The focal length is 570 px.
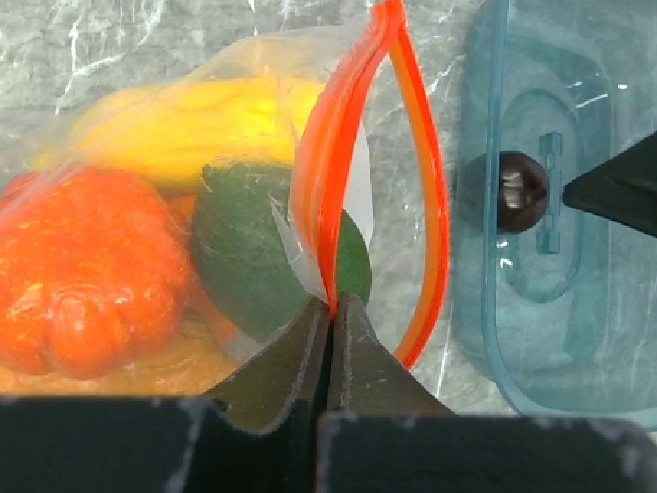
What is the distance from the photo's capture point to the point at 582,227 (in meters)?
0.489

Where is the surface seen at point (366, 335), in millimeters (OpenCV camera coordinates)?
(8, 17, 110)

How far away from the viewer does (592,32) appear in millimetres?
511

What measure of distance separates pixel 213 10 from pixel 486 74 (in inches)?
8.10

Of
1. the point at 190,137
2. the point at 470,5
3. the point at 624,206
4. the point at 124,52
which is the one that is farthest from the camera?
the point at 470,5

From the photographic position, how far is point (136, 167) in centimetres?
22.7

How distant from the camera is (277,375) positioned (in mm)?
90

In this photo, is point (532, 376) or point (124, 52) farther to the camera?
point (532, 376)

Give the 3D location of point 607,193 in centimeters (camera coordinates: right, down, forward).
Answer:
(16.3, -3.1, 31.9)

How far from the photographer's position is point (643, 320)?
51.6cm

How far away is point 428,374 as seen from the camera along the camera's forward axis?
0.412 metres

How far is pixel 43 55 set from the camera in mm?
319

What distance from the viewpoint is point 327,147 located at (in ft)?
0.451

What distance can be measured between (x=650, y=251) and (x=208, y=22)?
1.471ft

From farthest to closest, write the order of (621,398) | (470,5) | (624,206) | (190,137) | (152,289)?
(621,398) → (470,5) → (624,206) → (190,137) → (152,289)

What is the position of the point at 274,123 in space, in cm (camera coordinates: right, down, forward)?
(-2.3, -5.3, 24.2)

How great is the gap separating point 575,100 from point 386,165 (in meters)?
0.214

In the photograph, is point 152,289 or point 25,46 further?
point 25,46

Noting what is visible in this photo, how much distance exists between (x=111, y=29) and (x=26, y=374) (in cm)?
21.8

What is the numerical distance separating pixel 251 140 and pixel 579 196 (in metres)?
0.207

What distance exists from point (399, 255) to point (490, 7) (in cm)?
19.7

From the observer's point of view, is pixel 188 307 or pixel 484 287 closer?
pixel 188 307

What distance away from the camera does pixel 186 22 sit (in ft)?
1.159
